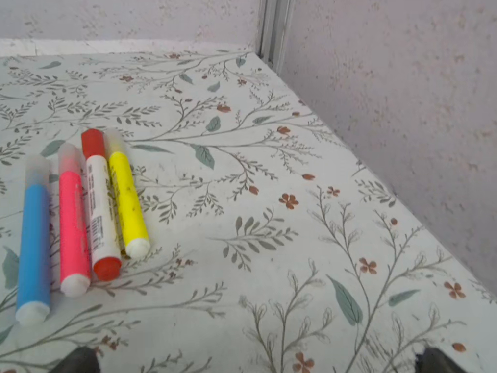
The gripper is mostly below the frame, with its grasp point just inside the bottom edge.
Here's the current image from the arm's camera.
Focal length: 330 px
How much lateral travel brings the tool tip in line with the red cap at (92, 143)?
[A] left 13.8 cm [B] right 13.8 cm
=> A
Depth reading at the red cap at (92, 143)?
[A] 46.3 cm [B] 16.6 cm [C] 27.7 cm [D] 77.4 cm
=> C
